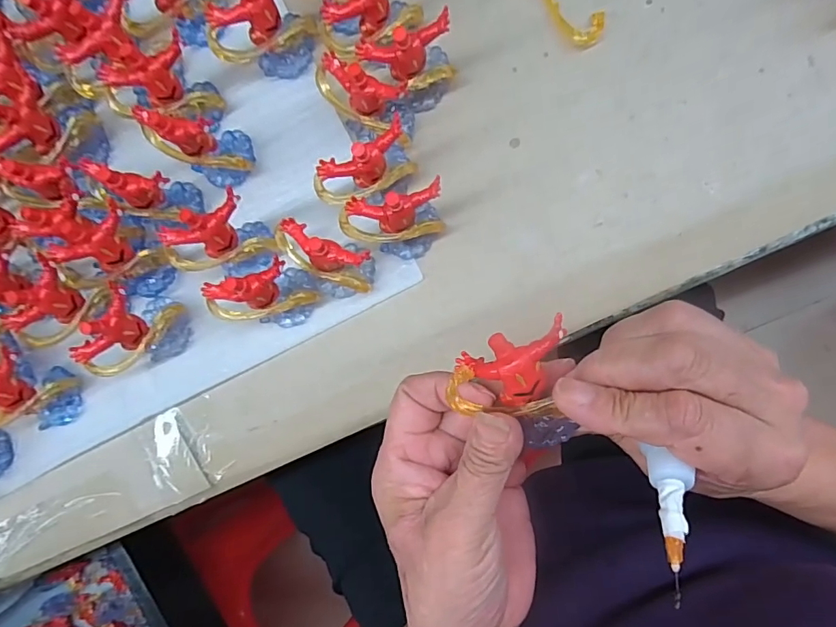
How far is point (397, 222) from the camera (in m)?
0.24
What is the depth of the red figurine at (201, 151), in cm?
25.6
